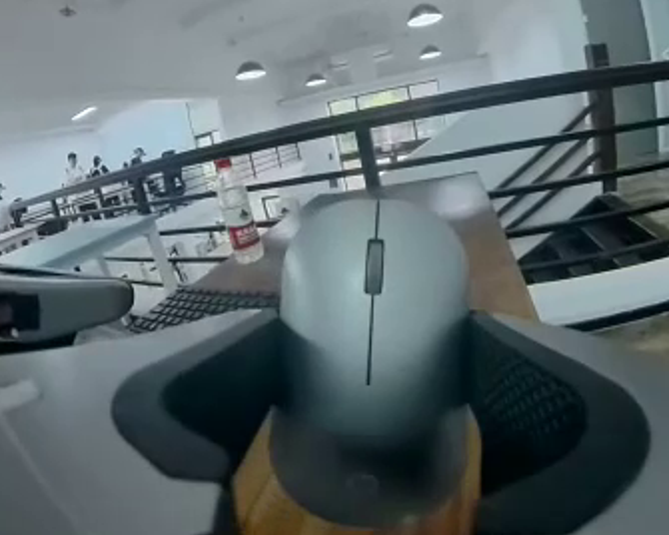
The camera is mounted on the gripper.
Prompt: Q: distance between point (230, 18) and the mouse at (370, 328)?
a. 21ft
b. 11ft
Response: a.

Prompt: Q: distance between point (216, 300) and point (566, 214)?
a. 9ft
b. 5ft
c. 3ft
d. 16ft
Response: a.

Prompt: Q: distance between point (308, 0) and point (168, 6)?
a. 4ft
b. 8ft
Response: b.

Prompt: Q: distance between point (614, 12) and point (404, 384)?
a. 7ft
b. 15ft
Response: b.

